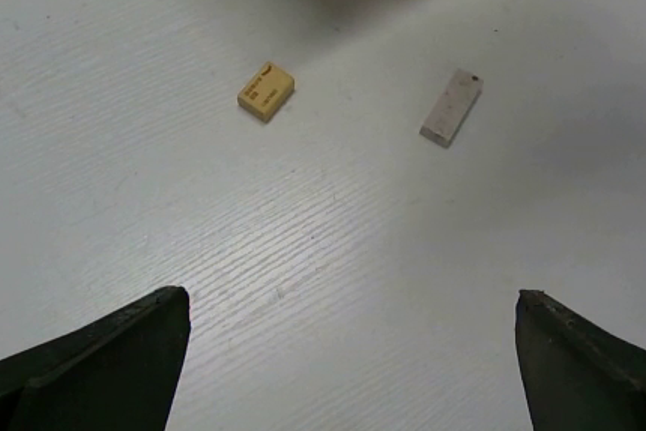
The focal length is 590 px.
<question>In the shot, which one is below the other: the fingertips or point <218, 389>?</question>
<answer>point <218, 389></answer>
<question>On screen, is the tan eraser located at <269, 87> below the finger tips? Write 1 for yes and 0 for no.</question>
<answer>0</answer>
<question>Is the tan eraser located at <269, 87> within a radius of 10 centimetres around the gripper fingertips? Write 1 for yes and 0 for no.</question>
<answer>0</answer>
